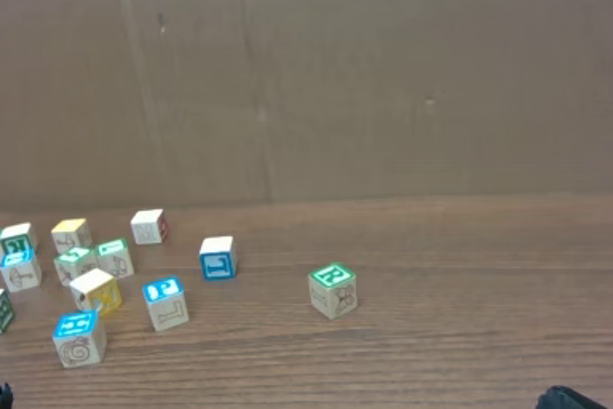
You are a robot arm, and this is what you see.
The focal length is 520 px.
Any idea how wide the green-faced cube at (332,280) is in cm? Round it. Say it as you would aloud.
Four centimetres.

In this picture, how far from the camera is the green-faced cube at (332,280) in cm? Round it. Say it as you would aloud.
Forty-two centimetres.

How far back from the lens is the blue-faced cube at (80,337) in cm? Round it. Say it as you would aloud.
Thirty-nine centimetres.

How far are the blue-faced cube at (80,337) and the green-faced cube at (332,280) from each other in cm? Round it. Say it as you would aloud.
Twenty centimetres.

